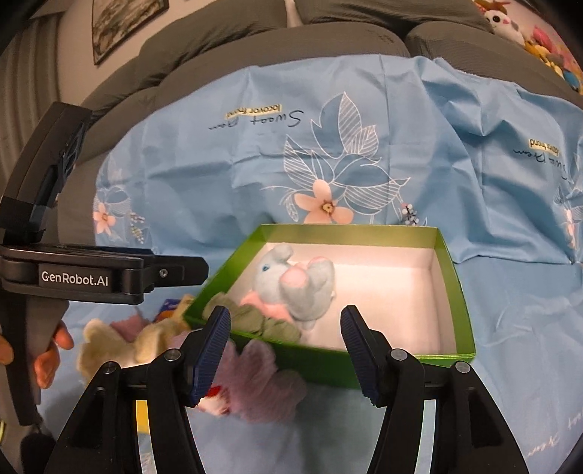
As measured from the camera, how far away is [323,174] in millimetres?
326

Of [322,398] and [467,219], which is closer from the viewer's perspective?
[322,398]

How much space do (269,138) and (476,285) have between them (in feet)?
1.302

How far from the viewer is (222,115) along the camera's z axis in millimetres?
357

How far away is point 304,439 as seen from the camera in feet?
0.464

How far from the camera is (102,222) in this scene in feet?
1.574

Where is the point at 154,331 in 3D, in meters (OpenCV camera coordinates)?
(-0.114, 0.077, 0.156)

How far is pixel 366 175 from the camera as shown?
311 mm

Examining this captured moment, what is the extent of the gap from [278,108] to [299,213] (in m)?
0.175

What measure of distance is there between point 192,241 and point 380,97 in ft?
1.401

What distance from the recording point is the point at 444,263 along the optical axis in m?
0.226

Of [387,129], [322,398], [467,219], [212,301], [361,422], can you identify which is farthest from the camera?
[467,219]

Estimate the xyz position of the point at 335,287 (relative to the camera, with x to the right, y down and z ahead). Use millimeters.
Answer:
(60, 68, 306)

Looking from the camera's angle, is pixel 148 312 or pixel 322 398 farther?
pixel 148 312

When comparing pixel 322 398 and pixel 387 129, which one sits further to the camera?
pixel 387 129

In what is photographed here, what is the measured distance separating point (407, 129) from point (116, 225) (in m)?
0.675

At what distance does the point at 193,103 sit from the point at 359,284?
1.479 feet

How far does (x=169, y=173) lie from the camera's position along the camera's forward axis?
402 mm

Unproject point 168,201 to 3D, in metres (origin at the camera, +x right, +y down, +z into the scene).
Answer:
(-0.252, -0.077, 0.425)

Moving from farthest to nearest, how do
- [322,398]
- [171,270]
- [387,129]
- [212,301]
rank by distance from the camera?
[387,129] > [212,301] > [322,398] > [171,270]

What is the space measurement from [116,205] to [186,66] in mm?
442

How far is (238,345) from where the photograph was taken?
18.4 cm

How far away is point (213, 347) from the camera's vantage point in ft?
0.274
